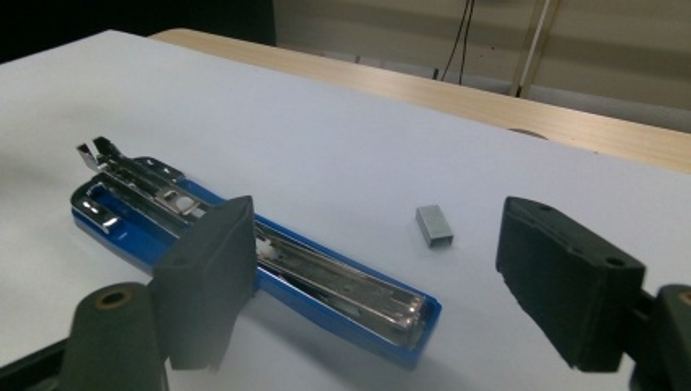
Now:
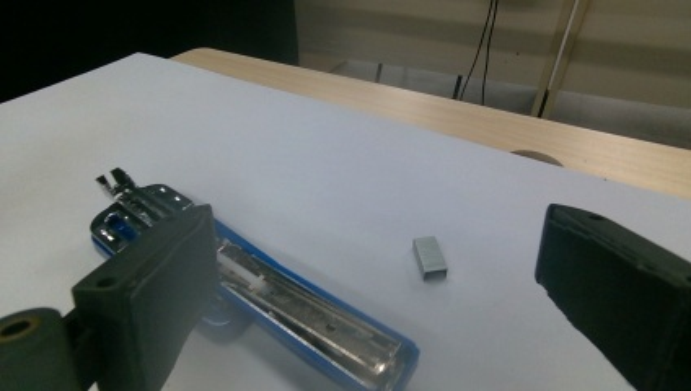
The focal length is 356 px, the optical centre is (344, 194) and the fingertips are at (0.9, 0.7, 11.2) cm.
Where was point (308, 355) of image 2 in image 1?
[327, 317]
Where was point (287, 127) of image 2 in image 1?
[277, 103]
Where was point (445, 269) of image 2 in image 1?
[451, 236]
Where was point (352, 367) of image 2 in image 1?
[375, 325]
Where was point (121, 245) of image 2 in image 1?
[107, 217]
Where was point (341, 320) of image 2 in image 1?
[358, 280]
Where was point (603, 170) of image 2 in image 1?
[591, 146]
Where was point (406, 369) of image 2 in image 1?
[428, 325]
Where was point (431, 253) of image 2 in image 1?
[436, 221]
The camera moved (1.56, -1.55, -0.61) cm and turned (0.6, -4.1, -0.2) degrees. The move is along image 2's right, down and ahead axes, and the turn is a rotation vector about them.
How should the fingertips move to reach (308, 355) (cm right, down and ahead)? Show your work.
In image 1: (327, 317)
Lens distortion: small
Corrected for the turn = (327, 317) rotated by (-0.6, 4.1, 0.2) degrees = (352, 321)
Disparity in x = 352 − 308 = 44 px
Pixels from centre = 352 − 344 = 8 px
Depth = (focal length × move right − pixels from centre × move ahead) ÷ disparity = (356 × 1.56 − 8 × (-0.61)) ÷ 44 = (555.36 − (-4.88)) ÷ 44 = 560.24 ÷ 44 = 12.7 cm
Right of the camera = (x − centre x) × depth ÷ focal length = (308 − 344) × 12.7 ÷ 356 = -1.3 cm
Down from the camera = (y − centre y) × depth ÷ focal length = (355 − 194) × 12.7 ÷ 356 = 5.7 cm
From the fingertips = (right, down, depth) − fingertips = (-1.3, 5.7, 12.7) − (0.9, 0.7, 11.2) = (-2.2, 5.0, 1.5) cm
Would closing now pinch that exact spot? no
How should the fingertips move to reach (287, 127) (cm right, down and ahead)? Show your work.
In image 1: (277, 103)
Lens distortion: small
Corrected for the turn = (277, 103) rotated by (-0.6, 4.1, 0.2) degrees = (304, 108)
Disparity in y = 108 − 127 = -19 px
Pixels from centre = 108 − 194 = -86 px
Depth = (focal length × move down − pixels from centre × move ahead) ÷ disparity = (356 × (-1.55) − (-86) × (-0.61)) ÷ (-19) = (-551.8 − 52.46) ÷ (-19) = -604.26 ÷ (-19) = 31.8 cm
Right of the camera = (x − centre x) × depth ÷ focal length = (287 − 344) × 31.8 ÷ 356 = -5.1 cm
Down from the camera = (y − centre y) × depth ÷ focal length = (127 − 194) × 31.8 ÷ 356 = -6.0 cm
From the fingertips = (right, down, depth) − fingertips = (-5.1, -6.0, 31.8) − (0.9, 0.7, 11.2) = (-6.0, -6.7, 20.6) cm
Would closing now pinch that exact spot? no
